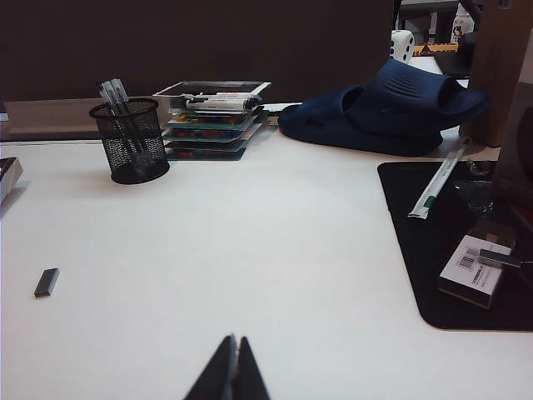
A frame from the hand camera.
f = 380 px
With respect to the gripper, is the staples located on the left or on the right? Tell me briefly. The staples are positioned to the gripper's left.
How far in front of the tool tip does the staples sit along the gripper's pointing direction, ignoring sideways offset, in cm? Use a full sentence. Ignoring sideways offset, the staples are ahead of the fingertips along the gripper's pointing direction by 19.3 centimeters.
